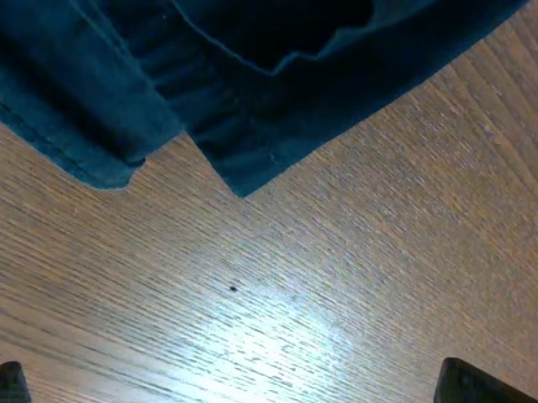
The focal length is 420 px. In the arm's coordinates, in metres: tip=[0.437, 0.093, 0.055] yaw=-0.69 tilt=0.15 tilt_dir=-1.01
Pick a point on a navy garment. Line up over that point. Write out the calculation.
Navy garment: pixel (103, 75)
Going straight down, the gripper lands at: (207, 242)
Gap right in the image ≈ -0.023 m
Gap up in the image ≈ 0.061 m
Image right, in the arm's axes = (cos(yaw), sin(yaw)) = (cos(-0.69), sin(-0.69)) = (0.771, -0.637)
Image up, in the arm's axes = (-sin(yaw), cos(yaw)) = (0.637, 0.771)
Move = gap right · image right + gap up · image up = -0.023 · (0.771, -0.637) + 0.061 · (0.637, 0.771) = (0.021, 0.062) m
Target = tip + move = (0.437, 0.093) + (0.021, 0.062) = (0.458, 0.155) m
Length of the move = √(0.021² + 0.062²) = 0.065 m
Lined up before the move (within 0.02 m)? 0.065 ≥ 0.02, so no
